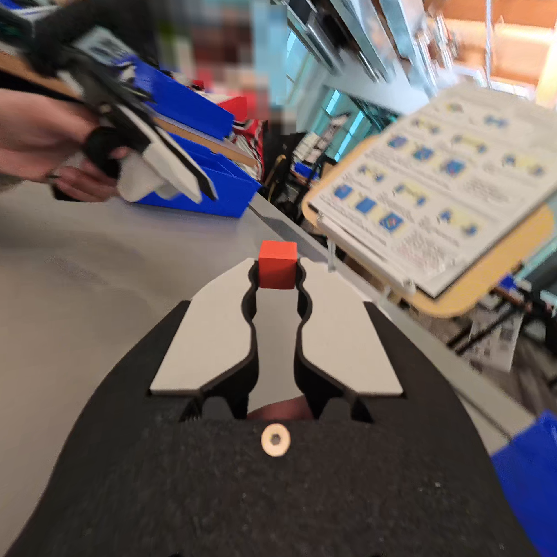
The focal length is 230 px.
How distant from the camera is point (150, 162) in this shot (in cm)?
19.8

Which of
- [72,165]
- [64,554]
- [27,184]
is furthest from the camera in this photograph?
[27,184]

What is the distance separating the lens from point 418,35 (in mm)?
3273

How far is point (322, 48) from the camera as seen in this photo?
4757mm

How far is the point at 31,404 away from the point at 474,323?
2.59m

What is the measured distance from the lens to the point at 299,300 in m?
0.10

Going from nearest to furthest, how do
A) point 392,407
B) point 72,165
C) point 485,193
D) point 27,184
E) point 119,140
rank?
point 392,407 → point 119,140 → point 72,165 → point 27,184 → point 485,193

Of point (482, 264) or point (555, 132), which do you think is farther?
point (555, 132)

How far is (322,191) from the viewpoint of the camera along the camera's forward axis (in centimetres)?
47.4

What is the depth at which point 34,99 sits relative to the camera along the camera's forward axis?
186 mm

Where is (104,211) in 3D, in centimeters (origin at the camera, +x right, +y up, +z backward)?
(-27.5, 10.6, -36.8)

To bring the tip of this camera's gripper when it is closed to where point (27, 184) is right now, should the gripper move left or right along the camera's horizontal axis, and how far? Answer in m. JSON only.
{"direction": "left", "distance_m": 0.358}

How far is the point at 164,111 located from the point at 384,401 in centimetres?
98.1

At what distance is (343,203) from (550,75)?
434.2cm

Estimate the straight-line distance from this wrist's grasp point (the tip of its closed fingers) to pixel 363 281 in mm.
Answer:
586

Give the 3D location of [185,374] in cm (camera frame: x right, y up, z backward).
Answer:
(-2.6, -2.7, -6.6)

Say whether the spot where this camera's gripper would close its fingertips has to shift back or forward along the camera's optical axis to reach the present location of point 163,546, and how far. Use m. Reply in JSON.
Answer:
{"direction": "back", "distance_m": 0.107}

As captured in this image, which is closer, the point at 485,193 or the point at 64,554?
the point at 64,554

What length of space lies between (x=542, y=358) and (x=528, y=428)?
5.69 m

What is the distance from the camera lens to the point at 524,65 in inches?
130.07

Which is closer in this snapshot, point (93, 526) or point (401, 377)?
point (93, 526)

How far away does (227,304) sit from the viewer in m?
0.09

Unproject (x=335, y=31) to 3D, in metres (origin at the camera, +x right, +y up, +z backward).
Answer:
(1.170, 5.096, -4.821)

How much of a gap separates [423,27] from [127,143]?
4.95 metres

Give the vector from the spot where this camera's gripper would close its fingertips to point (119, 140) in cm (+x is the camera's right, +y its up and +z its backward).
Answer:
(-13.2, 10.5, -5.1)

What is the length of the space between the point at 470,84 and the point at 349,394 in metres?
0.71

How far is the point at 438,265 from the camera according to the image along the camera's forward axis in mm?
356
